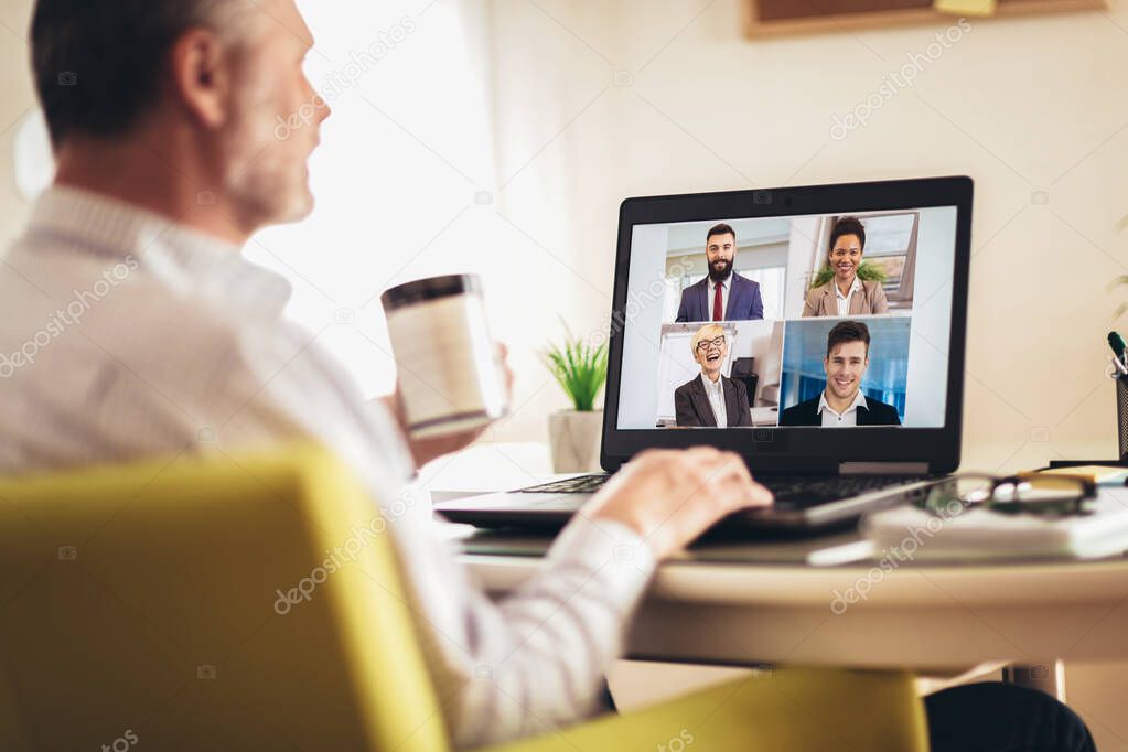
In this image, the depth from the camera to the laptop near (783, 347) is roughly 1.565 m.
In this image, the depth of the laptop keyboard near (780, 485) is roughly 1.371 m.
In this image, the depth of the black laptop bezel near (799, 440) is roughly 1.554 m.
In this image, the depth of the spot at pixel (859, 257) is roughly 1.580 m.
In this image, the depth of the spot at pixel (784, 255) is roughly 1.606 m.
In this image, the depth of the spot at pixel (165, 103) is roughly 1.167 m.
